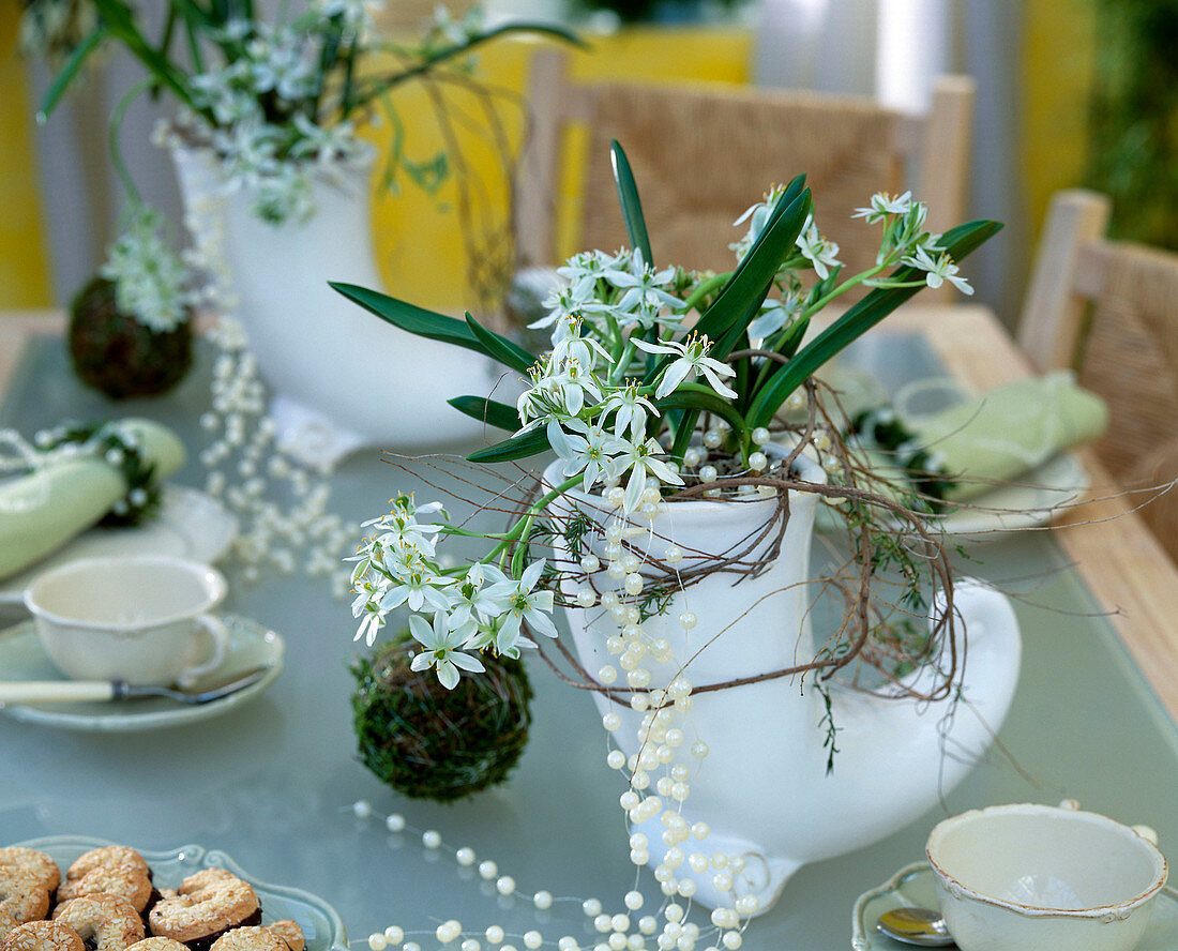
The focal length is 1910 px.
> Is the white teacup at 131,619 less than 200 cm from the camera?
Yes.
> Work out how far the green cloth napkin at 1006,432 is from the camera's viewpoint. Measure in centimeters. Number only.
126.2
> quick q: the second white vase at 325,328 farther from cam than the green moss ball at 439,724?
Yes.
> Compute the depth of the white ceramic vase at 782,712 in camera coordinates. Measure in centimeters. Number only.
86.9
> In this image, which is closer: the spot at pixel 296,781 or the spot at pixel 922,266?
spot at pixel 922,266
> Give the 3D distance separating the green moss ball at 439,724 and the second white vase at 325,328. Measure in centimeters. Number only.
43.6
